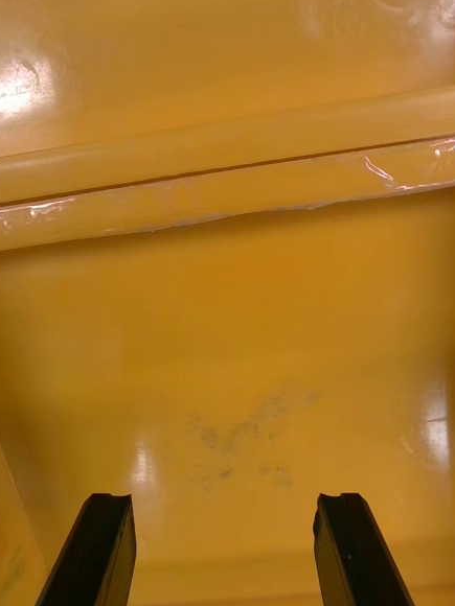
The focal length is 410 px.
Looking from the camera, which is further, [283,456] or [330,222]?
[283,456]

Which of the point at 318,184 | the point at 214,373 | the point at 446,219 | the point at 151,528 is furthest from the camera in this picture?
the point at 151,528

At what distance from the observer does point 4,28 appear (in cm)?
18.6

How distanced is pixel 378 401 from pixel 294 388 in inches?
1.95

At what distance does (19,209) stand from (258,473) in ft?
0.659

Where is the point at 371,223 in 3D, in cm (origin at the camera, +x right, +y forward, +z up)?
(7.3, 20.8, 4.0)

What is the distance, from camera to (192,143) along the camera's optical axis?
139mm

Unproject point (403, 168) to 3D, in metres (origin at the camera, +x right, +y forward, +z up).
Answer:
(0.060, 0.139, 0.046)

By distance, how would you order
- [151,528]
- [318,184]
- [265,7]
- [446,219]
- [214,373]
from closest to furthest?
1. [318,184]
2. [265,7]
3. [446,219]
4. [214,373]
5. [151,528]

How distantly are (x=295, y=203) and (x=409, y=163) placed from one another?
0.131ft

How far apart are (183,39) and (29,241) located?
4.55 inches

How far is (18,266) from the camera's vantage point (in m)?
0.221

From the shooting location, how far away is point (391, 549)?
0.271 meters

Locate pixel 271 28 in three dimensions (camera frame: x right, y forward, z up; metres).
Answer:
(0.020, 0.183, 0.122)

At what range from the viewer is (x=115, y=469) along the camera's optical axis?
0.849 ft

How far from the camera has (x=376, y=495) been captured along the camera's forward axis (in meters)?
0.258

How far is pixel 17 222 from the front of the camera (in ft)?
0.487

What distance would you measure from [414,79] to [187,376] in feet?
0.615

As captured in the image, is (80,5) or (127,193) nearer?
(127,193)

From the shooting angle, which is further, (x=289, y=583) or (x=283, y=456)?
(x=289, y=583)

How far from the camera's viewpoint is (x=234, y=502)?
263 millimetres

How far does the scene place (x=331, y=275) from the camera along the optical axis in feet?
0.711

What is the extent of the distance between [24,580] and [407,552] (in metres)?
0.253
